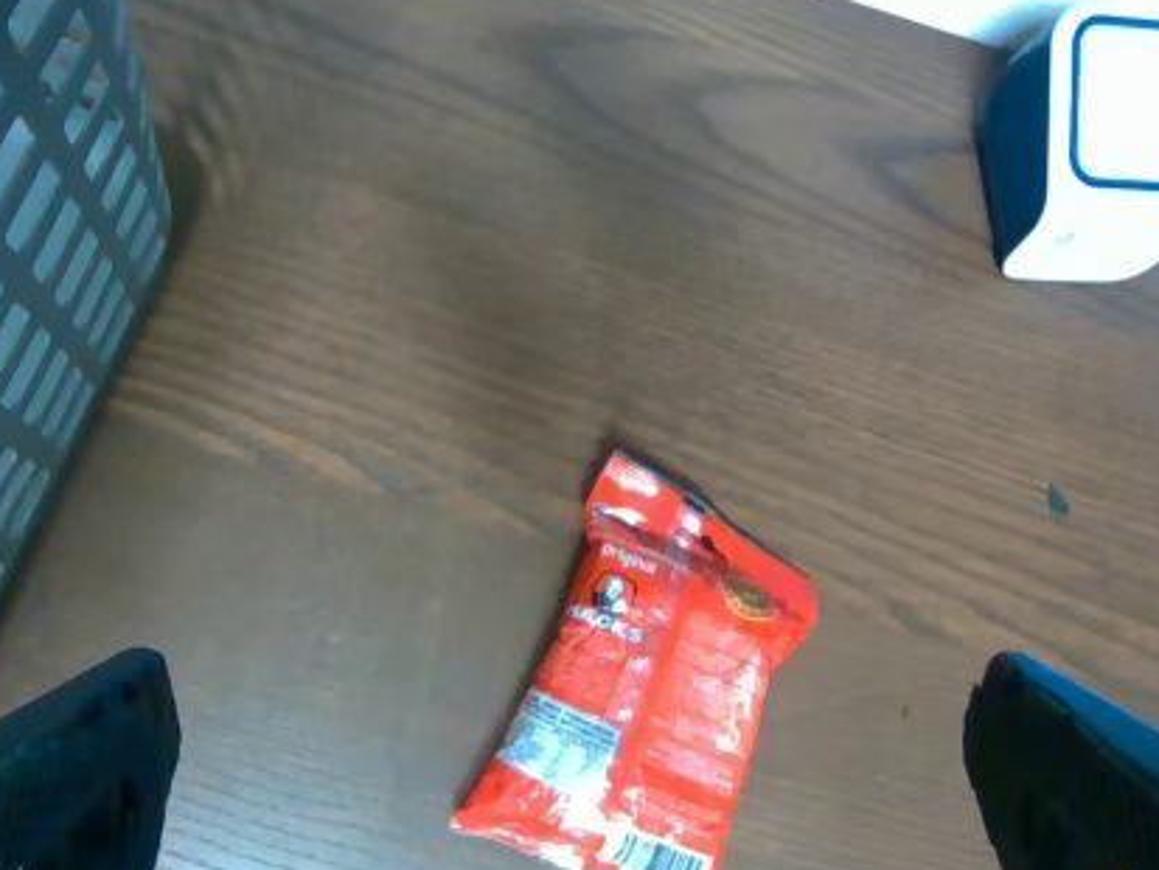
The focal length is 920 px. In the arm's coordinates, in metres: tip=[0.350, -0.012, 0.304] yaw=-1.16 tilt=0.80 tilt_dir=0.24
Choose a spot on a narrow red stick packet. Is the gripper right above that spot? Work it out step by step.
Narrow red stick packet: at (610, 784)
Going straight down, the gripper lands at: (428, 692)
Error right in the picture ≈ 0.073 m
Error up in the picture ≈ -0.034 m
Picture right, in the arm's axes = (cos(yaw), sin(yaw)) = (cos(-1.16), sin(-1.16)) = (0.399, -0.917)
Picture up, in the arm's axes = (-sin(yaw), cos(yaw)) = (0.917, 0.399)
Move = error right × picture right + error up × picture up = 0.073 × (0.399, -0.917) + (-0.034) × (0.917, 0.399) = (-0.002, -0.081) m
New position = tip + move = (0.350, -0.012) + (-0.002, -0.081) = (0.348, -0.093) m
Distance to move = √((-0.002)² + (-0.081)²) = 0.081 m
Lined up (within 0.02 m)? 0.081 ≥ 0.02, so no
